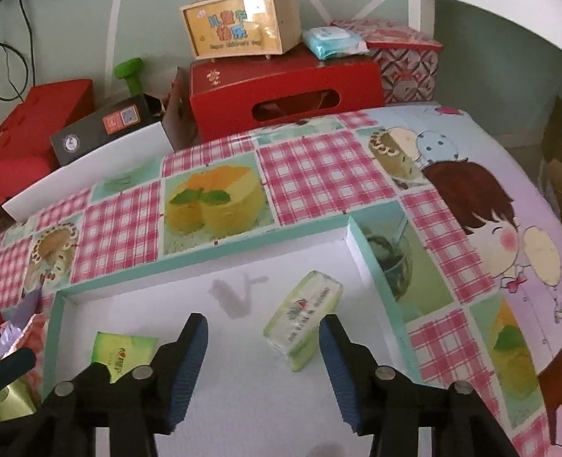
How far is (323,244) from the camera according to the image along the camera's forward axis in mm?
233

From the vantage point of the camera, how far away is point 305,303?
5.45 inches

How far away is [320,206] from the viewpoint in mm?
262

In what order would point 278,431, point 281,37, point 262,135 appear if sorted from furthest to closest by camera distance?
point 281,37 → point 262,135 → point 278,431

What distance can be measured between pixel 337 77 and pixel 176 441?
514mm

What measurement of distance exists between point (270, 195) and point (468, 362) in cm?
23.7

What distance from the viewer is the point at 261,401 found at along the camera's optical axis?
0.161m

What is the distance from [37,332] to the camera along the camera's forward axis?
175mm

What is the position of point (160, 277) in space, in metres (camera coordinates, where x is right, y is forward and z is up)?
(-0.105, 0.223, -0.042)

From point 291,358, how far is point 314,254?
11.0cm

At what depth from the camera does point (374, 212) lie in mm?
251

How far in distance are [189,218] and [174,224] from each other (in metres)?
0.017

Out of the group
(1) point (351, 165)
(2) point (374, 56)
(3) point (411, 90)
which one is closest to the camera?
(1) point (351, 165)

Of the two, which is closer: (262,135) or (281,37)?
(262,135)

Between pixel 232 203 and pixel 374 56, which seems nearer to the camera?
pixel 232 203

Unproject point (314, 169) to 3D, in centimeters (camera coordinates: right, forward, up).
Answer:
(3.7, 29.6, 6.4)

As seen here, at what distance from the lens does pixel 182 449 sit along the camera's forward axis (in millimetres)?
140

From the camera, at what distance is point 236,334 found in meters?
0.194

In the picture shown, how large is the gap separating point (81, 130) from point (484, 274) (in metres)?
0.544

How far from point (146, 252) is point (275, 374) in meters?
0.175

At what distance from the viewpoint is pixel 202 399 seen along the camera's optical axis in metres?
0.164

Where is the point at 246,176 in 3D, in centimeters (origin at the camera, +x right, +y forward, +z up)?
(-3.8, 30.1, 5.7)

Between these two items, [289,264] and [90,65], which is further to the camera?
[90,65]
